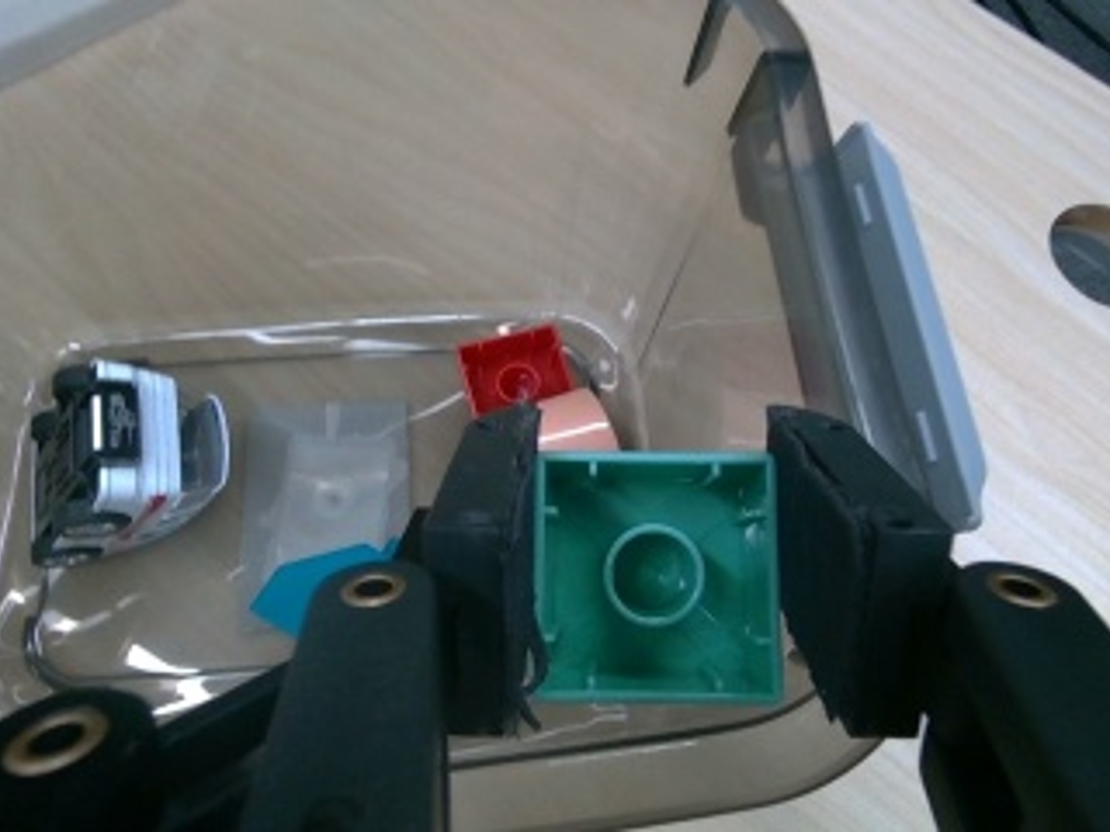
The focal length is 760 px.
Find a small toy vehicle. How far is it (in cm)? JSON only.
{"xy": [126, 445], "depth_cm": 18.4}
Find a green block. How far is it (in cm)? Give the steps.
Pixel: (657, 535)
Edges: (659, 455), (659, 698)
Apparent span = 698 − 455 = 243 px
True span ≈ 2.9 cm
Distance = focal length × true span / apparent span = 760 × 2.9 / 243 = 9.1 cm
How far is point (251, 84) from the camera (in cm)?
29.6
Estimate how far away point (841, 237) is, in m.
0.133
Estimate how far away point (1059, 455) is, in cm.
26.5
